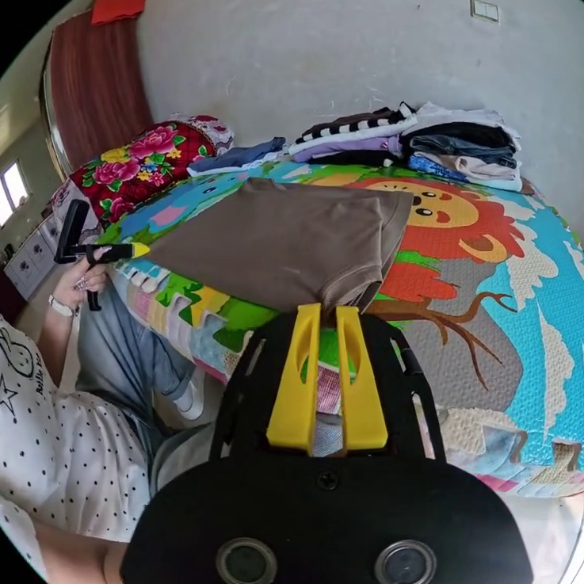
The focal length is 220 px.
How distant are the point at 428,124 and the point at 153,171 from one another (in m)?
1.498

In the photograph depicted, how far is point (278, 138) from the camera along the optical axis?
1.277 m

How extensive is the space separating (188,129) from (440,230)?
1779 millimetres

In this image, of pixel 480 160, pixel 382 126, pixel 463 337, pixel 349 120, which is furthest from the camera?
pixel 349 120

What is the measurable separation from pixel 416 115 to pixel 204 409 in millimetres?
1765

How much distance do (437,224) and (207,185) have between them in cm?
108.4

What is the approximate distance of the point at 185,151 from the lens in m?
1.292

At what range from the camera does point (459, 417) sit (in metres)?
0.177

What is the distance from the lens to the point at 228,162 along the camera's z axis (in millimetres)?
1171

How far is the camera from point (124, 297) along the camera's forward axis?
0.663 meters

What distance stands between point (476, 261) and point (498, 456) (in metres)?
0.338

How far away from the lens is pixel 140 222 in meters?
0.919

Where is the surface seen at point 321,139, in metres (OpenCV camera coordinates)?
(0.115, -0.718, 0.911)

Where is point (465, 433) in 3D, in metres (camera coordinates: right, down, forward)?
(0.184, 0.153, 0.163)

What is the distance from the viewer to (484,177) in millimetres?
581

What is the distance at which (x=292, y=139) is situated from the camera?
1.406 m

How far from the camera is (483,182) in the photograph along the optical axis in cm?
59.3

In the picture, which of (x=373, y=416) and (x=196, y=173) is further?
(x=196, y=173)

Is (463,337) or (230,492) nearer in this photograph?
(230,492)

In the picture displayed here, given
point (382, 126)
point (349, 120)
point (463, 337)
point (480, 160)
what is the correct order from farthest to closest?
point (349, 120), point (382, 126), point (480, 160), point (463, 337)

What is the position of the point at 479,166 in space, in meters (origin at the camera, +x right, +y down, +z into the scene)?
(0.676, -0.495, 0.572)

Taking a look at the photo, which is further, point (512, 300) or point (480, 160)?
point (480, 160)

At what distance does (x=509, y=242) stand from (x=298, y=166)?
92.4 cm
